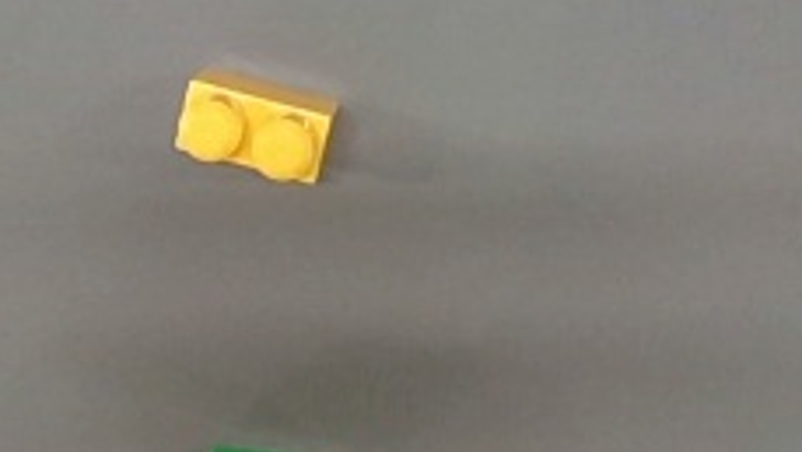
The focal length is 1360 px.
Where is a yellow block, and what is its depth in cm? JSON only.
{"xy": [253, 124], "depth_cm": 57.2}
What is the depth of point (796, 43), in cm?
59.9
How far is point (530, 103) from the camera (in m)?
0.608
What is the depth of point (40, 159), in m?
0.621
